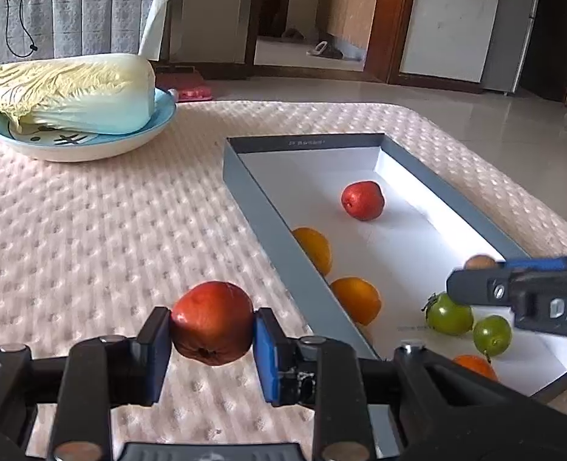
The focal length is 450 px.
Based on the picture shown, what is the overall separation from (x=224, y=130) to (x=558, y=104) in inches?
169.07

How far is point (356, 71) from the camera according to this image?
2.808 meters

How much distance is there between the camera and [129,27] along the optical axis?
1.539 m

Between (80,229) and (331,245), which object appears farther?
(331,245)

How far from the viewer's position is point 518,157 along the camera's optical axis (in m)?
2.185

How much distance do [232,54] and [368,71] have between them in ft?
3.535

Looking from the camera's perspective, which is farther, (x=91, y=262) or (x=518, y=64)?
(x=518, y=64)

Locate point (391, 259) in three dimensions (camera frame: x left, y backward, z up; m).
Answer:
(-0.085, -0.348, -0.022)

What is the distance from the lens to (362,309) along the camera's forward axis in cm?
26.4

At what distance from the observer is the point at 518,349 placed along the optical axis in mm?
282

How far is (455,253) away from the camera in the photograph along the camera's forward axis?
1.219 feet

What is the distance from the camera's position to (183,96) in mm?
1829

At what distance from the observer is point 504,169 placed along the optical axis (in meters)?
2.003

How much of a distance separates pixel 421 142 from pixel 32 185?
1.540ft

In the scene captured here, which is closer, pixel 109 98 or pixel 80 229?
pixel 80 229

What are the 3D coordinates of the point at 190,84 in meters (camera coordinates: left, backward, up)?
(0.405, -1.934, 0.659)

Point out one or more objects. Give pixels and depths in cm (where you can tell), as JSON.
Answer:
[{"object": "grey tray", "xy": [257, 197], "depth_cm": 32.7}, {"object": "kiwi", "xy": [480, 263], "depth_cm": 21.8}, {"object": "red fruit", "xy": [362, 198], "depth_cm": 36.9}, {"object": "blue plate", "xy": [80, 139]}, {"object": "red apple", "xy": [212, 328], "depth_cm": 13.7}, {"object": "napa cabbage", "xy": [65, 99], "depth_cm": 39.0}]

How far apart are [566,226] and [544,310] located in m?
0.396
